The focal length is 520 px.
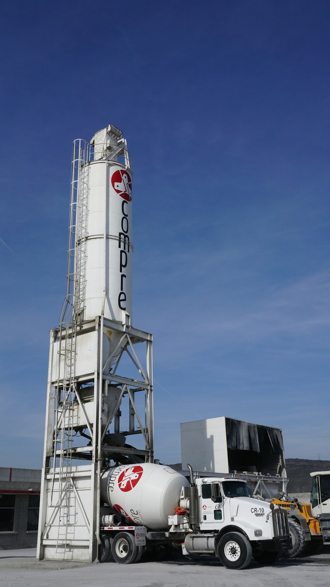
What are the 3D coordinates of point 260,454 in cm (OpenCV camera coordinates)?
(730, 1229, 4029)

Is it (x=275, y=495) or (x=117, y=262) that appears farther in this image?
(x=275, y=495)

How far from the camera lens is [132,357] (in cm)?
2424

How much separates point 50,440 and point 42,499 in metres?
2.36

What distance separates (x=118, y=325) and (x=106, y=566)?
9777mm

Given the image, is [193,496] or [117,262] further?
[117,262]

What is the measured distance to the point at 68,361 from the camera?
23.3 m

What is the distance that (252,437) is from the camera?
36.0 meters

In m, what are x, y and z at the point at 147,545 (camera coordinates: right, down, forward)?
(-0.63, 9.26, 19.39)

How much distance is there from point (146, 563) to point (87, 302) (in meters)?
11.0

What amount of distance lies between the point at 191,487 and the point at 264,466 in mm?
24130

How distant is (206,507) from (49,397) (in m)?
9.11

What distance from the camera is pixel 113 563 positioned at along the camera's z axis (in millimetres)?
19438

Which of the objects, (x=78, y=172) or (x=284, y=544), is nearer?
(x=284, y=544)

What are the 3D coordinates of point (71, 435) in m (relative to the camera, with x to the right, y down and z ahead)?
(-3.95, 6.02, 22.32)

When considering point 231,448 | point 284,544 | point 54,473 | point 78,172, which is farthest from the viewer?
point 231,448

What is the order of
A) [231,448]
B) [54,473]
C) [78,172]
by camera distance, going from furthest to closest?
[231,448] > [78,172] > [54,473]

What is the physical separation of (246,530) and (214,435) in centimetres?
1682

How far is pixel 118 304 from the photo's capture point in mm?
24405

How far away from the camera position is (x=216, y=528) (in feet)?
55.9

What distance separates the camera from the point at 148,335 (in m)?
25.2

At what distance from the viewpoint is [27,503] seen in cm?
2912

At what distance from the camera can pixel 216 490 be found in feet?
57.5
